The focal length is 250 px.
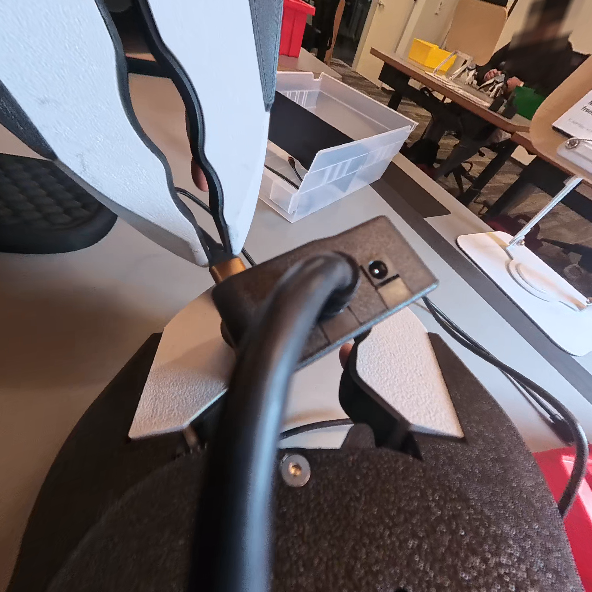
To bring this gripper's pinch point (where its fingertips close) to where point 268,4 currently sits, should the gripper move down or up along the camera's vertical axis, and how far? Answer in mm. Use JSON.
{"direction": "up", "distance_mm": 73}

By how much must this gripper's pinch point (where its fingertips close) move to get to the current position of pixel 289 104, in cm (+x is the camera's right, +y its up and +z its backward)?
(-1.0, 29.2, -24.6)

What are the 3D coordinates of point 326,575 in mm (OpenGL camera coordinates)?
(5, -42, -38)

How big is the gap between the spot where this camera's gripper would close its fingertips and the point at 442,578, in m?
0.120

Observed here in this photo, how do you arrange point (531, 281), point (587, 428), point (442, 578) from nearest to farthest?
point (442, 578) < point (587, 428) < point (531, 281)

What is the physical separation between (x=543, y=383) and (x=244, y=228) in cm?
36.7

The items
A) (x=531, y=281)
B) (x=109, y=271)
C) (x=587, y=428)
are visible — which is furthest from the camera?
(x=531, y=281)

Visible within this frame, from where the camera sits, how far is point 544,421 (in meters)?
0.248

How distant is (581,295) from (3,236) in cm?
73.0

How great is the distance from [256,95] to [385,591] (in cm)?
11.8

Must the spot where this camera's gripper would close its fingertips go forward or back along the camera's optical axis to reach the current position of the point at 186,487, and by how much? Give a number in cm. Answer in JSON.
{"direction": "back", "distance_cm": 9.7}

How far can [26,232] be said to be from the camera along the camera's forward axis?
213 millimetres

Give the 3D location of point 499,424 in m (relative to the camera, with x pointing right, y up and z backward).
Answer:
(0.050, -0.032, -0.061)

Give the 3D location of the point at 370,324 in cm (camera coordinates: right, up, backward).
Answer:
(1.5, -0.6, -5.2)

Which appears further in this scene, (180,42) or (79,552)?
(180,42)

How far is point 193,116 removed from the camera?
3.12 inches

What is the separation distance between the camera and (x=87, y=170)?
0.232ft

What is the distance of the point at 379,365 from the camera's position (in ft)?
0.252

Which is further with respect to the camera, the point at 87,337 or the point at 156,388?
the point at 87,337

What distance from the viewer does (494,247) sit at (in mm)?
429

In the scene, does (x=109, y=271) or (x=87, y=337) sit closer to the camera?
(x=87, y=337)

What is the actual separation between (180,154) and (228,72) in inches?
14.50

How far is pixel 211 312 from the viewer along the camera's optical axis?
10.0cm

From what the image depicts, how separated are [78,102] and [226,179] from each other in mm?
40

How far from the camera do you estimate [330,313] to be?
60 millimetres

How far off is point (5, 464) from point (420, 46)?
273.5 centimetres

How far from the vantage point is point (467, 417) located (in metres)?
0.063
